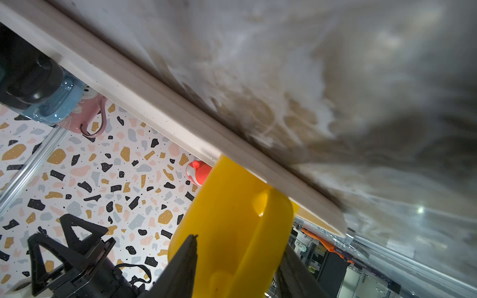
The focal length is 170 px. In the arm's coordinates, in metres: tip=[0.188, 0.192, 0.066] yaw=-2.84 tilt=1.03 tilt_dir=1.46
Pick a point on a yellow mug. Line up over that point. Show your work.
Yellow mug: pixel (244, 263)
Where the gripper would land: (273, 171)
Offset right in the image ≈ 0.005 m (measured parallel to the ground, though from here the point appears left of the landing spot)
Offset up in the image ≈ 0.023 m (measured parallel to the ground, though from here the point appears below the landing spot)
Image right, in the arm's axes = (cos(yaw), sin(yaw)) = (cos(-2.84), sin(-2.84)) = (-0.955, -0.297)
Image up, in the arm's axes = (-sin(yaw), cos(yaw)) = (0.297, -0.955)
Move = offset right * image right + offset up * image up = 0.005 * (-0.955, -0.297) + 0.023 * (0.297, -0.955) = (0.002, -0.023) m
Goal = tip + move = (0.188, 0.192) + (0.002, -0.023) = (0.190, 0.169) m
Distance to move = sqrt(0.002^2 + (-0.023)^2) = 0.023 m
Lined up already (within 0.02 m)? 0.023 >= 0.02, so no
